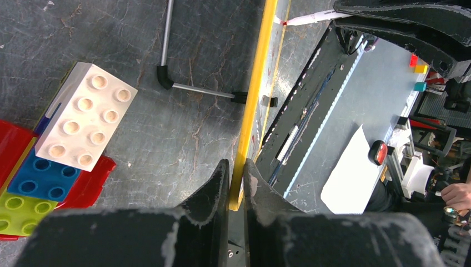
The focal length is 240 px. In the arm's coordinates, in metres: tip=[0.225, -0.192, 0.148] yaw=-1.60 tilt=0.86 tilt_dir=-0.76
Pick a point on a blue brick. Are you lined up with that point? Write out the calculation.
Blue brick: pixel (43, 181)
Spot straight below the gripper: (154, 122)
Error right in the picture ≈ -0.099 m
Error up in the picture ≈ -0.013 m
Picture right, in the arm's axes = (cos(yaw), sin(yaw)) = (cos(-1.60), sin(-1.60)) = (-0.029, -1.000)
Picture up, in the arm's axes = (-sin(yaw), cos(yaw)) = (1.000, -0.029)
Move = error right · picture right + error up · picture up = -0.099 · (-0.029, -1.000) + (-0.013) · (1.000, -0.029) = (-0.010, 0.099) m
Goal = tip + move = (0.225, -0.192) + (-0.010, 0.099) = (0.215, -0.093) m
Length of the move = √((-0.010)² + 0.099²) = 0.100 m
Lined up (within 0.02 m)? 0.100 ≥ 0.02, so no
